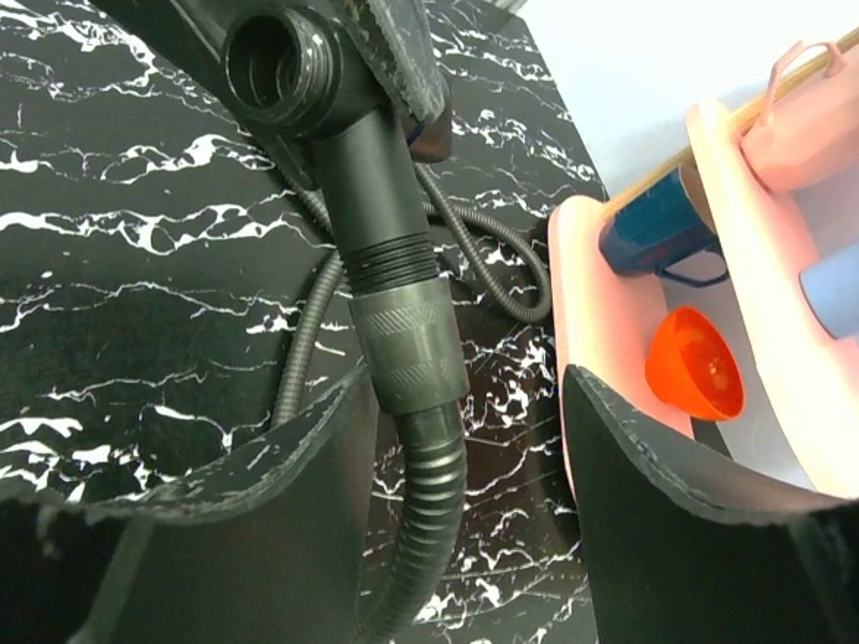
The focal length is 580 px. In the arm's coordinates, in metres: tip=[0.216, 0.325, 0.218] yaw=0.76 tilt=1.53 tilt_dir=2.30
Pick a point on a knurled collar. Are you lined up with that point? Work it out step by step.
Knurled collar: at (411, 344)
Spot straight below the gripper: (205, 537)
Offset right in the image ≈ -0.029 m (as if seen from straight overhead; perspective puts the point's pixel right of the landing spot)
Offset up in the image ≈ -0.012 m (as if seen from straight overhead; perspective puts the point's pixel above the landing spot)
Image right, in the arm's axes = (cos(yaw), sin(yaw)) = (cos(0.76), sin(0.76)) = (0.725, 0.689)
Image up, in the arm's axes = (-sin(yaw), cos(yaw)) = (-0.689, 0.725)
Move = offset right · image right + offset up · image up = -0.029 · (0.725, 0.689) + (-0.012) · (-0.689, 0.725) = (-0.013, -0.029) m
New position = tip + move = (0.216, 0.325) + (-0.013, -0.029) = (0.203, 0.296) m
Distance to move = √((-0.013)² + (-0.029)²) = 0.032 m
Lined up (within 0.02 m)? 0.032 ≥ 0.02, so no
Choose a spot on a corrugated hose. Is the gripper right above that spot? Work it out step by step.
Corrugated hose: at (425, 527)
Spot straight below the gripper: (205, 537)
Offset right in the image ≈ -0.013 m (as if seen from straight overhead; perspective puts the point's pixel right of the landing spot)
Offset up in the image ≈ -0.041 m
Image right, in the arm's axes = (cos(yaw), sin(yaw)) = (cos(0.76), sin(0.76)) = (0.725, 0.689)
Image up, in the arm's axes = (-sin(yaw), cos(yaw)) = (-0.689, 0.725)
Move = offset right · image right + offset up · image up = -0.013 · (0.725, 0.689) + (-0.041) · (-0.689, 0.725) = (0.019, -0.039) m
New position = tip + move = (0.216, 0.325) + (0.019, -0.039) = (0.235, 0.286) m
Distance to move = √(0.019² + (-0.039)²) = 0.043 m
Lined up (within 0.02 m)? 0.043 ≥ 0.02, so no
